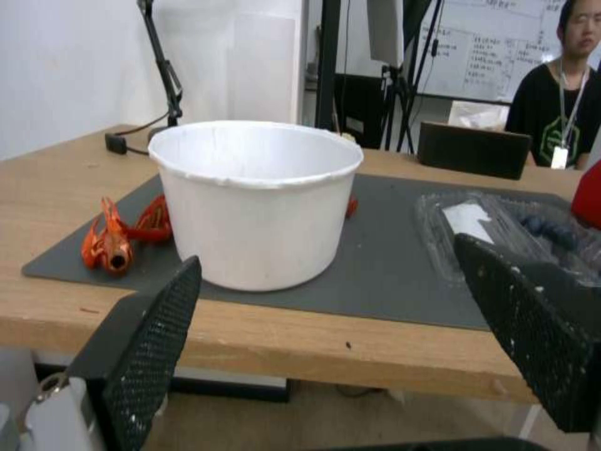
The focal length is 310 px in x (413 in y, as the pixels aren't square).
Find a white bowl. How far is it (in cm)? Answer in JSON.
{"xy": [256, 200], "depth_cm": 24.2}
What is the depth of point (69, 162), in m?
0.574
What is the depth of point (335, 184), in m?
0.269
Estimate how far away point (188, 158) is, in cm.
37.2
